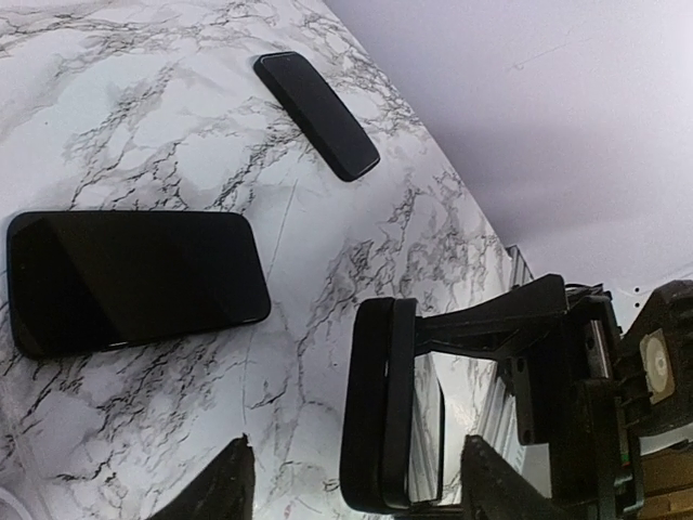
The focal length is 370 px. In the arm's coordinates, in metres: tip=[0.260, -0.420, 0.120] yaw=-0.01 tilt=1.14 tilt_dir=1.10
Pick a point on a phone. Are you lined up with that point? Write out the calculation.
Phone: pixel (316, 108)
Where the gripper would land if lowered straight down: (356, 457)
Error right in the picture ≈ 0.043 m (measured parallel to the ground, though from here the point appears left of the landing spot)
Error up in the picture ≈ 0.291 m
Picture right, in the arm's axes = (cos(yaw), sin(yaw)) = (cos(-0.01), sin(-0.01)) = (1.000, -0.010)
Picture up, in the arm's axes = (-sin(yaw), cos(yaw)) = (0.010, 1.000)
Move = error right * picture right + error up * picture up = 0.043 * (1.000, -0.010) + 0.291 * (0.010, 1.000) = (0.046, 0.291) m
Target = tip + move = (0.260, -0.420) + (0.046, 0.291) = (0.306, -0.129) m
Length of the move = sqrt(0.046^2 + 0.291^2) = 0.295 m
Lined up (within 0.02 m)? 0.295 >= 0.02, so no
